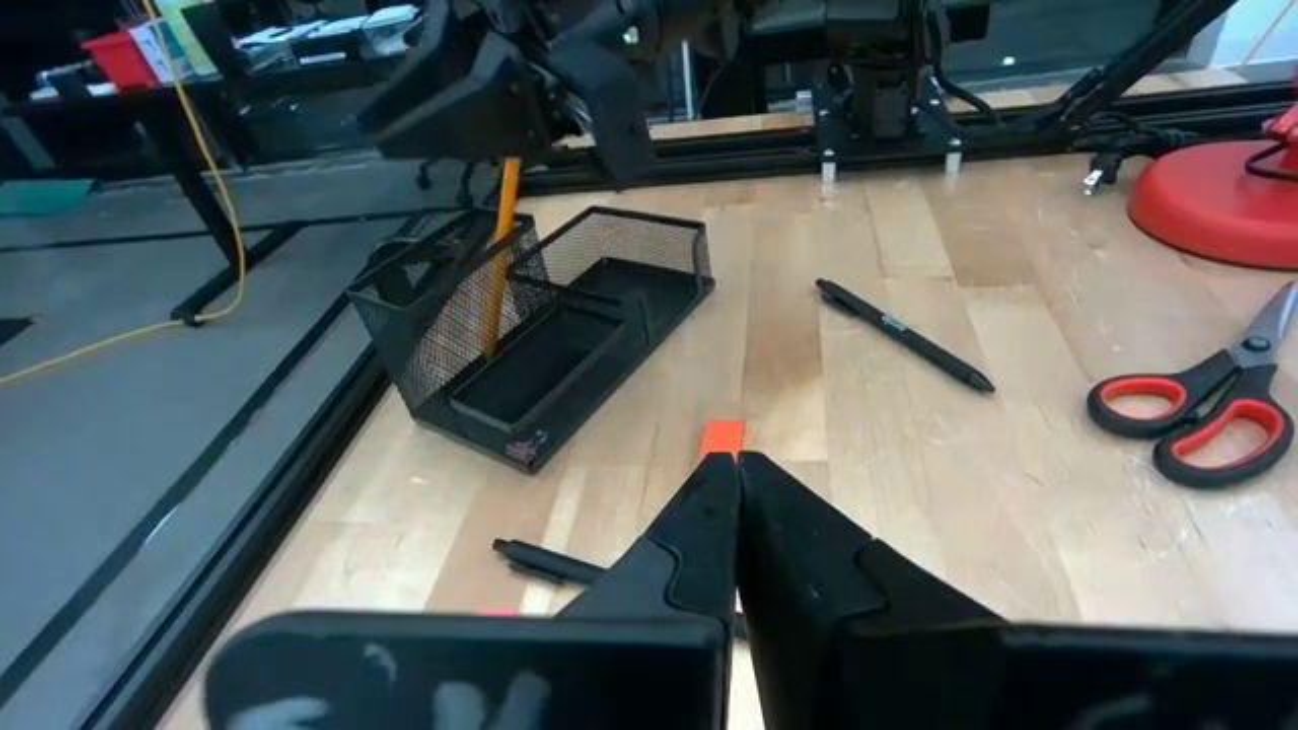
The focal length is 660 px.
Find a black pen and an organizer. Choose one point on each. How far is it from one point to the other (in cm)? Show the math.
Black pen: at (885, 323), depth ≈ 40.8 cm
Organizer: at (516, 323), depth ≈ 42.6 cm
Gap across the image ≈ 23.4 cm
Depth gap = 42.6 - 40.8 = 1.8 cm
Total distance = sqrt(gap across the image^2 + depth gap^2) = sqrt(23.4^2 + 1.8^2) = 23.5 cm
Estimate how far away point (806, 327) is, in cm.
43.1
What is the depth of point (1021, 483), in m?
0.31
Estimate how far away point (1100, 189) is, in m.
0.51
